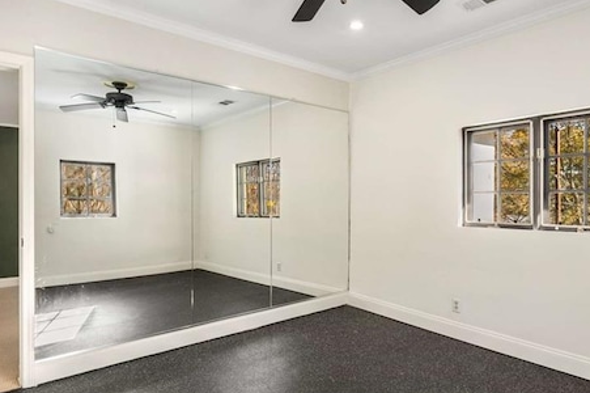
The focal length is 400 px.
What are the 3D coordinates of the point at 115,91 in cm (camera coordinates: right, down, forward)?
(-148, -86, 342)

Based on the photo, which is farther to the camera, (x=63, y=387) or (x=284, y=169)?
(x=284, y=169)

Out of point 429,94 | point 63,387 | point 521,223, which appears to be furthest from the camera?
point 429,94

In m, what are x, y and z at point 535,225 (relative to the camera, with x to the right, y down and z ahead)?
(2.02, 0.25, 3.31)

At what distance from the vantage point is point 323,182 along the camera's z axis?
486 centimetres

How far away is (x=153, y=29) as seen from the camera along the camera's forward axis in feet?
11.4

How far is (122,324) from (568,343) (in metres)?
3.62

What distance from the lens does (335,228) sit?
193 inches

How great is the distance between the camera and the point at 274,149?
4.57 m

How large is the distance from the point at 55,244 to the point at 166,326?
1.16 meters

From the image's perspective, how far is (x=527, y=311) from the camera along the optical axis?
324cm

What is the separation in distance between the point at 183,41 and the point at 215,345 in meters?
2.72

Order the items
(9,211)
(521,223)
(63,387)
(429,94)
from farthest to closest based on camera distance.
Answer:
(9,211) → (429,94) → (521,223) → (63,387)

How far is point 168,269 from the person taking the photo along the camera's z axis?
3826 mm

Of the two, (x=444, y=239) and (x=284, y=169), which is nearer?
(x=444, y=239)

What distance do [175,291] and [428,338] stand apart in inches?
97.1

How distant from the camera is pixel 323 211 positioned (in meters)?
4.84

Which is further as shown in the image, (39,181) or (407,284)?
(407,284)

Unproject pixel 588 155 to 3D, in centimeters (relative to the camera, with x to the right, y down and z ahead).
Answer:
(226, -31, 308)

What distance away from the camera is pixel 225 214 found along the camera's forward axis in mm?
4276

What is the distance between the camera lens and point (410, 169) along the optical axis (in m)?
4.24

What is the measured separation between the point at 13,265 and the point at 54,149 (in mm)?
4495

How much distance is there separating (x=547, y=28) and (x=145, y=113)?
3404mm
